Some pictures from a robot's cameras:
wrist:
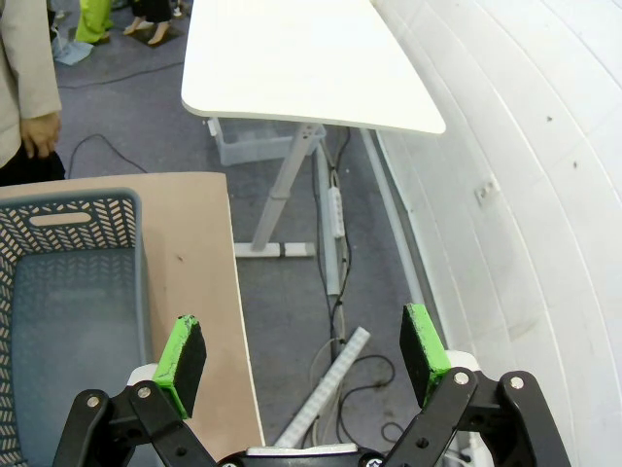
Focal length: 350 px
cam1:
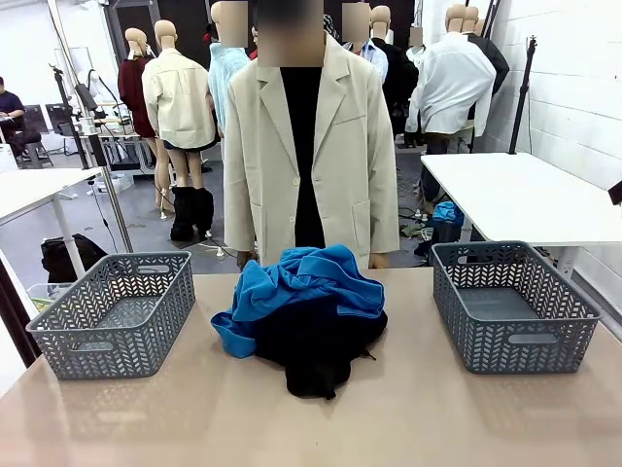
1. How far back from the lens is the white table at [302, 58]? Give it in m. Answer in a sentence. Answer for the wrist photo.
The white table at [302, 58] sits 0.74 m from the camera.
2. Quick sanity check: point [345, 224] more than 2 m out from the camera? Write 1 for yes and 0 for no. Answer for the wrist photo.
0
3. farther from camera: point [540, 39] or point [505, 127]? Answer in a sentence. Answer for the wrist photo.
Between point [540, 39] and point [505, 127], the object deeper in the scene is point [505, 127].
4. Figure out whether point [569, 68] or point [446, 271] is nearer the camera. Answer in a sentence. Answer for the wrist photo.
Between point [446, 271] and point [569, 68], the one more in the foreground is point [569, 68].
